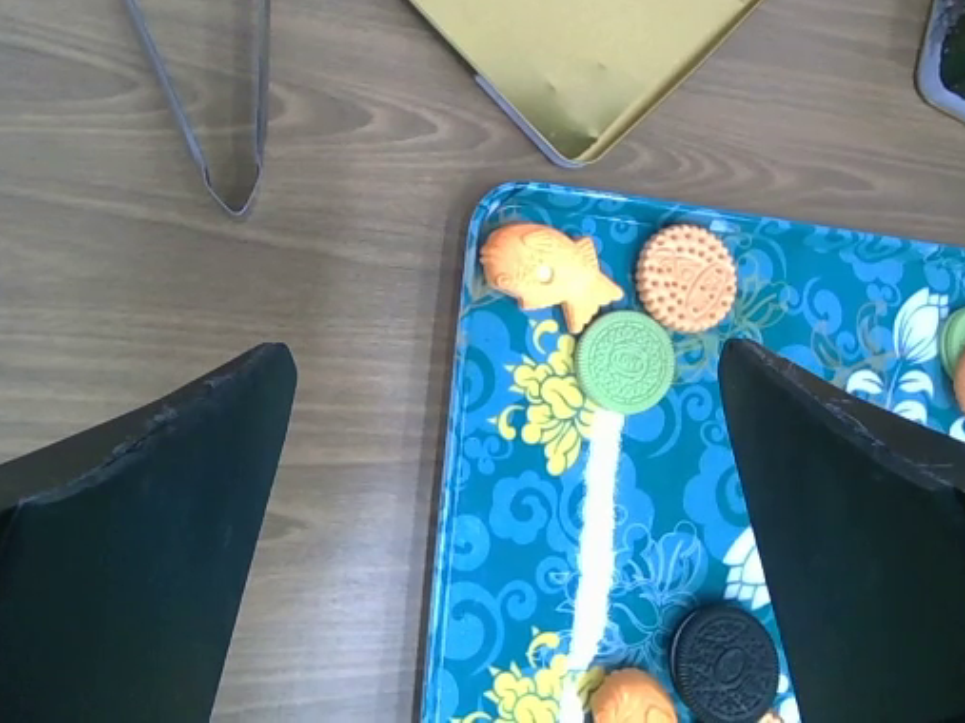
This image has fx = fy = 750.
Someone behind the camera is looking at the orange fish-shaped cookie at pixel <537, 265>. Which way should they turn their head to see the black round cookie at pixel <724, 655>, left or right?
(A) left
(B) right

B

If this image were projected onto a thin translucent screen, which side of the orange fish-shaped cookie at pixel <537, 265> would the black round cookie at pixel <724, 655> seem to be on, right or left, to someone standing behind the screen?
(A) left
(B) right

A

